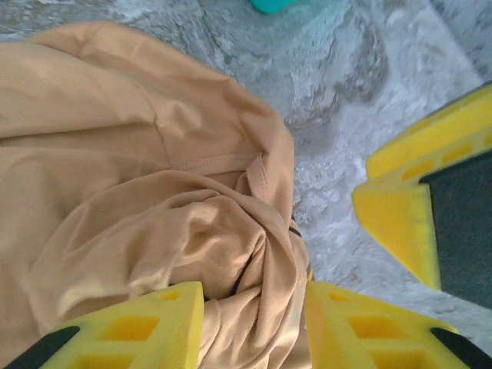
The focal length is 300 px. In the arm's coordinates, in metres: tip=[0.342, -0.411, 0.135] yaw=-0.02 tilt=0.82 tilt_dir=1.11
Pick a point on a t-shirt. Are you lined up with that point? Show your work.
T-shirt: at (154, 177)
Spot straight below the gripper: (180, 284)
Gap right in the picture: about -0.025 m
Gap up in the picture: about 0.059 m
Picture right, in the arm's axes = (cos(yaw), sin(yaw)) = (cos(-0.02), sin(-0.02)) = (1.000, -0.020)
Picture up, in the arm's axes = (-sin(yaw), cos(yaw)) = (0.020, 1.000)
Move = gap right * picture right + gap up * picture up = -0.025 * (1.000, -0.020) + 0.059 * (0.020, 1.000) = (-0.024, 0.059) m
New position = tip + move = (0.342, -0.411) + (-0.024, 0.059) = (0.318, -0.352) m
Length of the move = sqrt((-0.024)^2 + 0.059^2) = 0.064 m
Lined up (within 0.02 m)? 0.064 >= 0.02, so no
